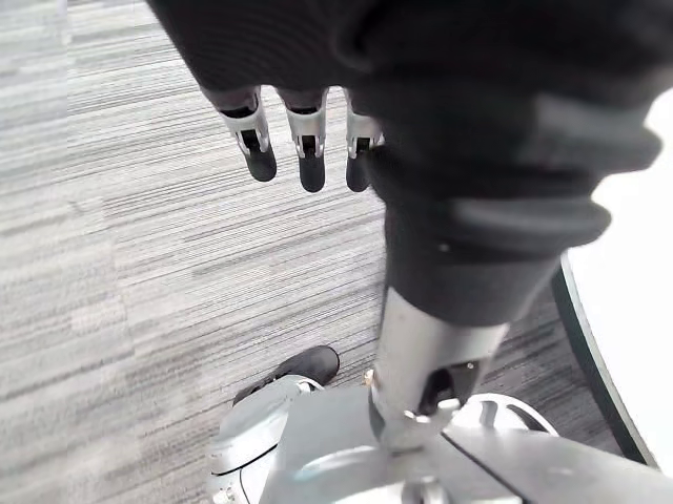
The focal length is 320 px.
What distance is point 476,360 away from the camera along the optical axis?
0.242 feet

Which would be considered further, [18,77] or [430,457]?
[18,77]

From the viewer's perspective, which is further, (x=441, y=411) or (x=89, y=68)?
(x=89, y=68)

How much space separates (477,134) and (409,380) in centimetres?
5.8

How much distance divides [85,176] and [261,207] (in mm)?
332

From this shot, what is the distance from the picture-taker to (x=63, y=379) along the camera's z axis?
0.510m

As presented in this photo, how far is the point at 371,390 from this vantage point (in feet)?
0.313

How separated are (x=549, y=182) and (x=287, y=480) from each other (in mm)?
115

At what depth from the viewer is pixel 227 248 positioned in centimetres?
60.5

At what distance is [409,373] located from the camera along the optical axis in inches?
3.06

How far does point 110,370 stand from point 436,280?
0.638 metres

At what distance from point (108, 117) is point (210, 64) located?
0.773m

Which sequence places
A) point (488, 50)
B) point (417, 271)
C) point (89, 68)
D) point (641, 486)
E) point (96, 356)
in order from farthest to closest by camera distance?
point (89, 68) > point (96, 356) > point (641, 486) > point (417, 271) > point (488, 50)

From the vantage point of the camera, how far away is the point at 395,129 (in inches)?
2.22

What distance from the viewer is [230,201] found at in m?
0.630

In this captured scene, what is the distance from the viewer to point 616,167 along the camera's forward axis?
52 mm

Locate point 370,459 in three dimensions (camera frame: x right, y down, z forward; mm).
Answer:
(8, 64, 104)

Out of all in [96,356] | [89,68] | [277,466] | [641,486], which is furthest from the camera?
[89,68]

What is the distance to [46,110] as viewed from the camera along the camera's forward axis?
63.5cm

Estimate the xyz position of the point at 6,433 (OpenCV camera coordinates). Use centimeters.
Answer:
(-52.4, 26.6, 48.0)

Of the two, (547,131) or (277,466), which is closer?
(547,131)

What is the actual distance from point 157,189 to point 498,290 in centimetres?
69.5

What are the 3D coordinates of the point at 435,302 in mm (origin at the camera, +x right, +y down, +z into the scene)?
(18, 8, 65)
